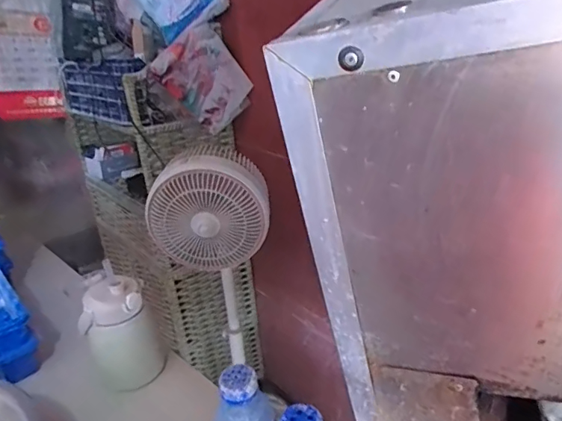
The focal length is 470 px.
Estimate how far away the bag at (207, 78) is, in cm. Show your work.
Opposite edges: (168, 46), (231, 122)
Real span: about 24.9 cm
Apparent span = sqrt((231 - 168)^2 + (122 - 46)^2) = 99 px
Depth = focal length * real span / apparent span = 470 * 24.9 / 99 = 118.2 cm
